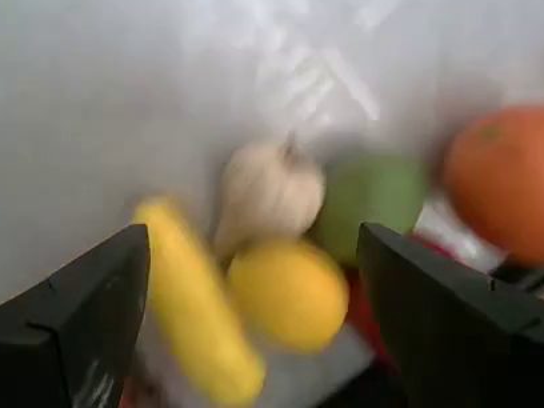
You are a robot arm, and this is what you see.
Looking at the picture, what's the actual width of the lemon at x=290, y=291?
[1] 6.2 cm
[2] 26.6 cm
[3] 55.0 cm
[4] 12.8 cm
[1] 6.2 cm
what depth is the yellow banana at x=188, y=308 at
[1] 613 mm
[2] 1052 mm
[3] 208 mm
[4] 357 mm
[3] 208 mm
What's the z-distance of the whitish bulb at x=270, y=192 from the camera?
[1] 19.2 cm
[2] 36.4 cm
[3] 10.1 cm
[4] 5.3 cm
[1] 19.2 cm
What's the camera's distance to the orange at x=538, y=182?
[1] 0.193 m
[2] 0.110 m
[1] 0.193 m
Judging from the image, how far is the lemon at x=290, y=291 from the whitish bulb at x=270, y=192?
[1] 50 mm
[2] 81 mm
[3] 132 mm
[1] 50 mm
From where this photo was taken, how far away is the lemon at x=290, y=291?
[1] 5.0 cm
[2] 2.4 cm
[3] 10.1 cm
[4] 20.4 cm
[4] 20.4 cm
